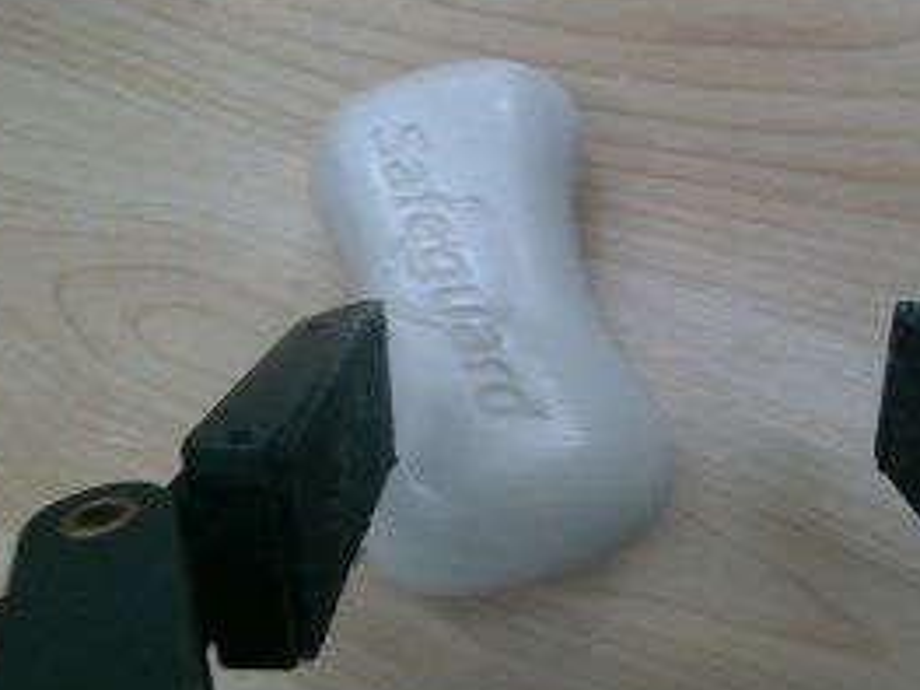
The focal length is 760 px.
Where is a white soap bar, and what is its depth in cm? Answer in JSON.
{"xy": [491, 352], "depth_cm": 11.7}
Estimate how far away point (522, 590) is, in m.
0.13
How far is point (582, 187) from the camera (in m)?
0.16
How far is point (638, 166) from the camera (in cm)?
15.7
